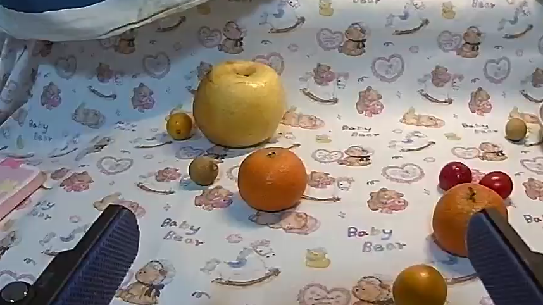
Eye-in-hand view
[request] Any idea which is longer in real life, the orange at x=271, y=174 or the large yellow apple?
[reply] large yellow apple
[request] Taking the orange at x=271, y=174 as the fixed target, in which direction, right or left, must the small yellow fruit at x=180, y=123 travel within the frame?
[reply] right
[request] Toward the small yellow fruit at x=180, y=123 in the image: is the orange at x=271, y=174 moved up or down?
[reply] up
